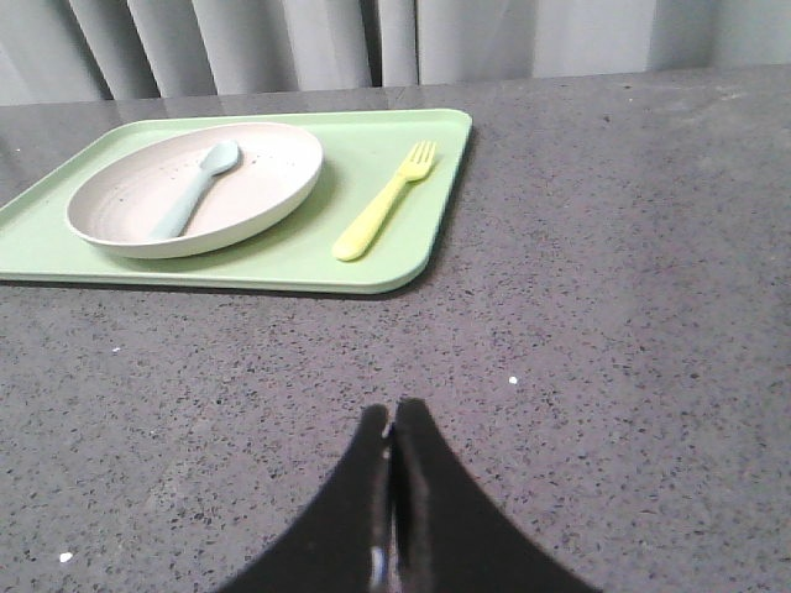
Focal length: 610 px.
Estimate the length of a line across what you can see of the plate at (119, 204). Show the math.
True size ≈ 18.8 cm
Edges: (69, 227), (322, 158)
Size in the image = √((322 − 69)² + (227 − 158)²) = 262 px
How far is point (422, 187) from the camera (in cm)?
46.8
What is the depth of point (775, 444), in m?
0.252
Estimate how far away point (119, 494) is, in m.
0.278
